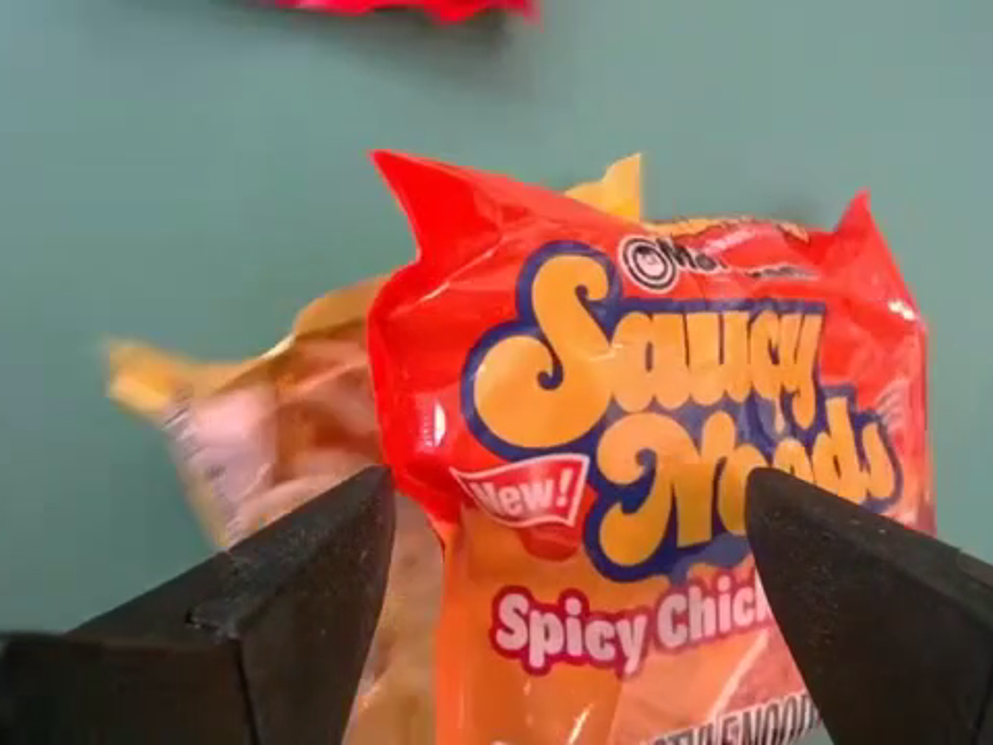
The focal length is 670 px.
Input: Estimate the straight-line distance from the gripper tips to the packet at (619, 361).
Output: 0.023m
